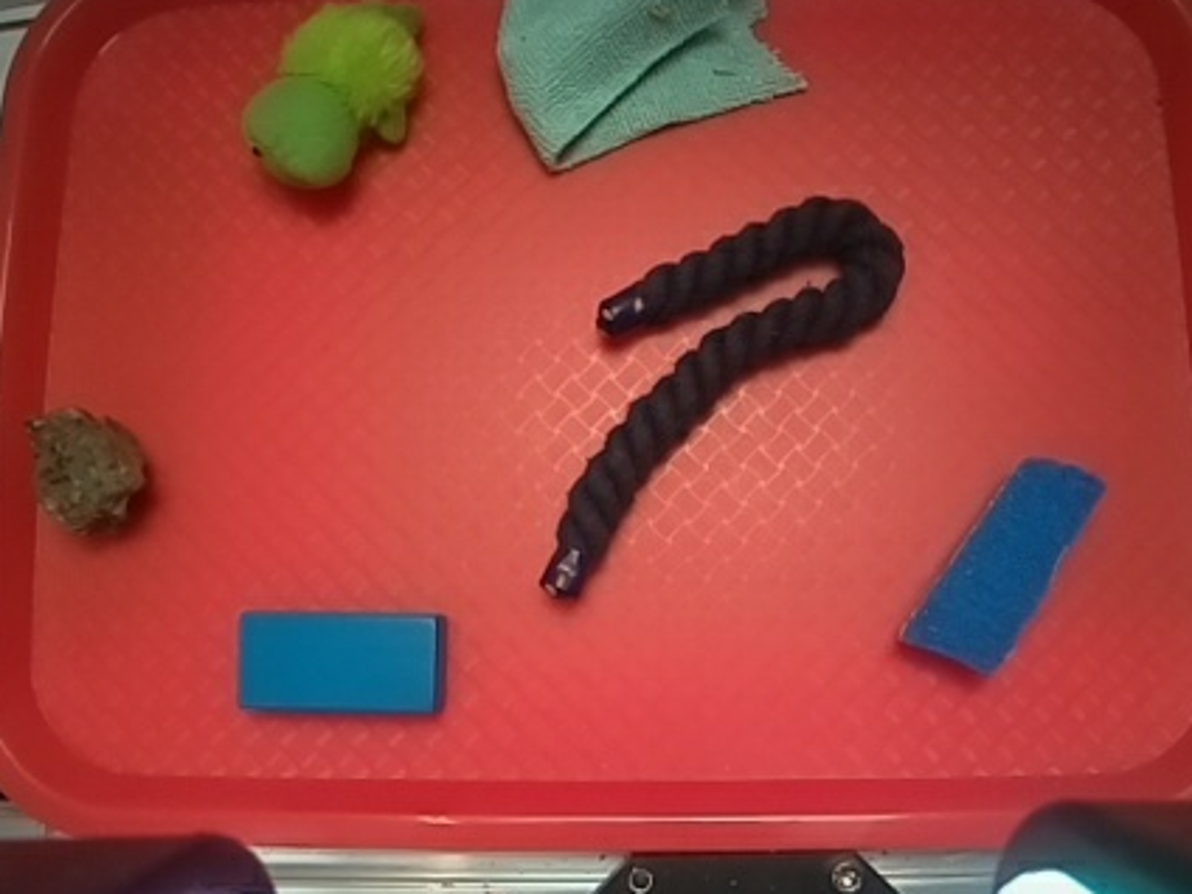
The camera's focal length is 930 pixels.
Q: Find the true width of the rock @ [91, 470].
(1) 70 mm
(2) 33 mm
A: 2
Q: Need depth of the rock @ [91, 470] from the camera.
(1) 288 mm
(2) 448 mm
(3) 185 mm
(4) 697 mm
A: 1
